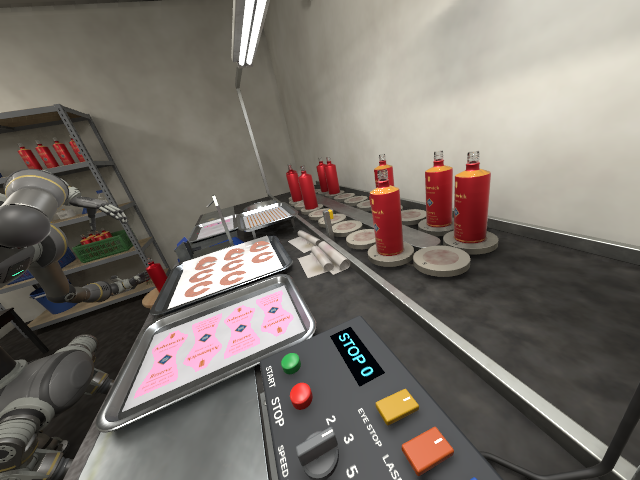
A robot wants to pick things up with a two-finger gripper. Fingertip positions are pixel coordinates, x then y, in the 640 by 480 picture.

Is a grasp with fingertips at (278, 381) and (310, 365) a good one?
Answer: No

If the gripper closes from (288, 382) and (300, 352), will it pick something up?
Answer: Yes

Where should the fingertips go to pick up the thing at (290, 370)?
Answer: [[276, 373], [307, 357]]

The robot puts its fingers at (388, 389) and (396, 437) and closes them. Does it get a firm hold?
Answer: Yes

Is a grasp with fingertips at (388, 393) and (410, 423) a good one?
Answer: Yes

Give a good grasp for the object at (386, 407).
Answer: [[385, 390], [411, 428]]

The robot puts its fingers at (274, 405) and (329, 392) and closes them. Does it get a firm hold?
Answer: Yes

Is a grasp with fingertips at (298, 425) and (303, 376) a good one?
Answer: Yes

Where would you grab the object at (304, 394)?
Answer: [[283, 408], [319, 388]]

